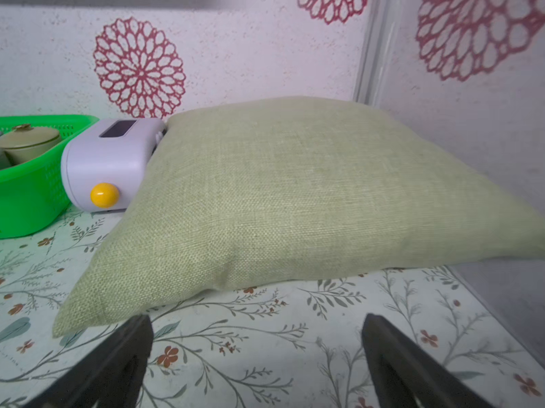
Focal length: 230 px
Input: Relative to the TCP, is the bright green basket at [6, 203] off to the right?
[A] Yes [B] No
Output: [B] No
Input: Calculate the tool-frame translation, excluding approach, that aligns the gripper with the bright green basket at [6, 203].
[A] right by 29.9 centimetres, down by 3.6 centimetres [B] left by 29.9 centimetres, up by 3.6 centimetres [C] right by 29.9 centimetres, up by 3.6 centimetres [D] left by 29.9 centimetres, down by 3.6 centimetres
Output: [D] left by 29.9 centimetres, down by 3.6 centimetres
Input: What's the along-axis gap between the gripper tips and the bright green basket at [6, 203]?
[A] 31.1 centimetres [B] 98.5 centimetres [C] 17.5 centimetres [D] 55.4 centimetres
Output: [C] 17.5 centimetres
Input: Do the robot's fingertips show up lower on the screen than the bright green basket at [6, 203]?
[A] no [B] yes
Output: [B] yes
